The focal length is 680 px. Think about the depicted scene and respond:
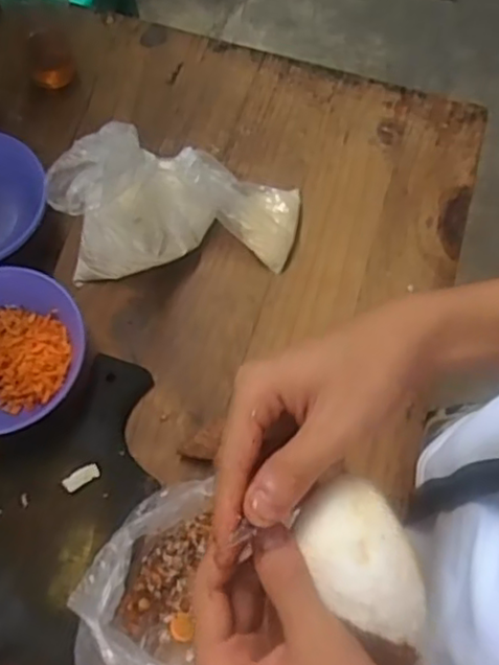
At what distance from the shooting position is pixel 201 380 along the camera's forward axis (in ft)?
2.08

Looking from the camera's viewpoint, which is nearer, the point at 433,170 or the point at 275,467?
the point at 275,467

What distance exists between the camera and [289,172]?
72.9 cm

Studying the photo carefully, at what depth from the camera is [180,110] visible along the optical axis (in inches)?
30.28

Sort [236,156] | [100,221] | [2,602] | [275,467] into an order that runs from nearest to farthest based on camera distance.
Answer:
[275,467] < [2,602] < [100,221] < [236,156]

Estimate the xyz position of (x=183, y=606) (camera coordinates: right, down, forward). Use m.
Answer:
(-0.052, 0.211, 0.547)

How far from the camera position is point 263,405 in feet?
1.08

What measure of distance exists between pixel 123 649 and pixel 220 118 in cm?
54.8

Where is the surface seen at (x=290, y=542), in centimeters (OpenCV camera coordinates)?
(1.8, 9.5, 32.4)

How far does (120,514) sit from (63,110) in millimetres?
468

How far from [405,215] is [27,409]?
1.378 feet

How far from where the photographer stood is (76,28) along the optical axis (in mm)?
793

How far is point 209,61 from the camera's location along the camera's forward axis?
80.1cm

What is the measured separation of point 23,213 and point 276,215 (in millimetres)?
263

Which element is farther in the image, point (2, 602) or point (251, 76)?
point (251, 76)

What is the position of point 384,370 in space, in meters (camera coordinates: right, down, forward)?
(0.064, 0.017, 0.335)

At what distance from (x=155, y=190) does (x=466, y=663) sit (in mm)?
449

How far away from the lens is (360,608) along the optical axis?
1.054 ft

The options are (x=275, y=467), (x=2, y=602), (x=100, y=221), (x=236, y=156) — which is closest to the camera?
(x=275, y=467)

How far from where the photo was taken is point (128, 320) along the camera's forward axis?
0.65m

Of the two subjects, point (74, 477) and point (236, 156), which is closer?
point (74, 477)

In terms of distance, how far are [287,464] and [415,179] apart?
49.2 centimetres

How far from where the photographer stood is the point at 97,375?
61.3 cm
